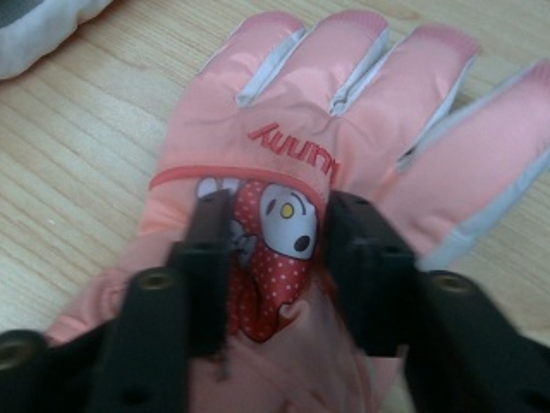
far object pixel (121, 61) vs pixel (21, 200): Pixel (121, 61).
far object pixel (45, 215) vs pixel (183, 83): Pixel (183, 83).
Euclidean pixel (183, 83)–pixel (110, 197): 2 inches.
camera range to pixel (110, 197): 5 inches.
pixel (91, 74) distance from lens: 5 inches.
